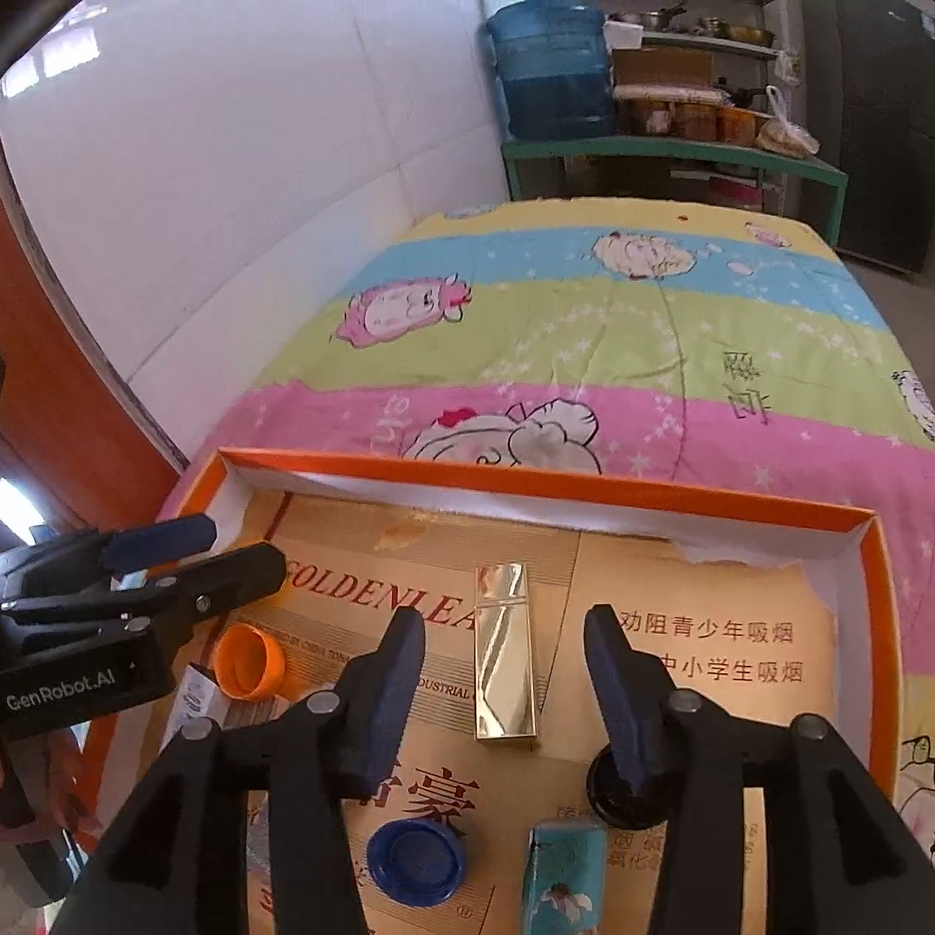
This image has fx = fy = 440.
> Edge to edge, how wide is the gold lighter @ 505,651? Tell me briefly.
For the gold lighter @ 505,651, the width is 1.8cm.
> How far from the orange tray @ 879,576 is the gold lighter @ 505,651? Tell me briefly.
The estimated distance from the orange tray @ 879,576 to the gold lighter @ 505,651 is 12.9cm.
